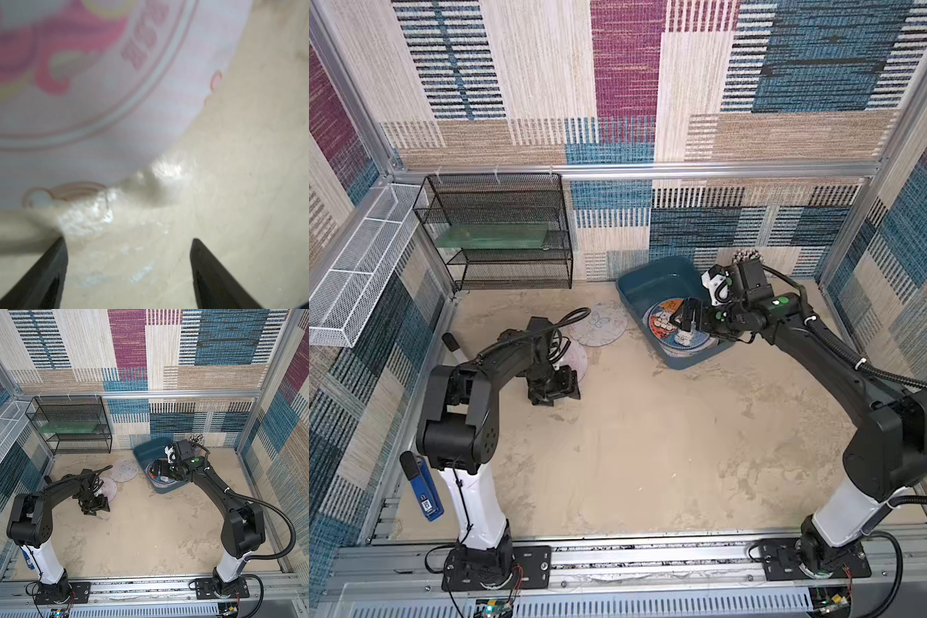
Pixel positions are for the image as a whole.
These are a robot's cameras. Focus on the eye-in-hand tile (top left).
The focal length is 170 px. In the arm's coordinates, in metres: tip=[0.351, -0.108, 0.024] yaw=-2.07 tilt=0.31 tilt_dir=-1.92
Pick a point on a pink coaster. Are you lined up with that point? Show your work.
Pink coaster: pixel (54, 112)
Where the gripper would land: (132, 238)
Error right in the picture: about -0.029 m
Error up in the picture: about 0.072 m
Picture right, in the arm's axes = (cos(yaw), sin(yaw)) = (cos(-2.07), sin(-2.07)) = (-0.479, -0.878)
Picture up, in the arm's axes = (-sin(yaw), cos(yaw)) = (0.878, -0.479)
Move = error right * picture right + error up * picture up = -0.029 * (-0.479, -0.878) + 0.072 * (0.878, -0.479) = (0.077, -0.009) m
New position = tip + move = (0.351, -0.108) + (0.077, -0.009) = (0.428, -0.117) m
Distance to move = sqrt(0.077^2 + (-0.009)^2) = 0.078 m
Lined up (within 0.02 m)? 0.078 >= 0.02, so no
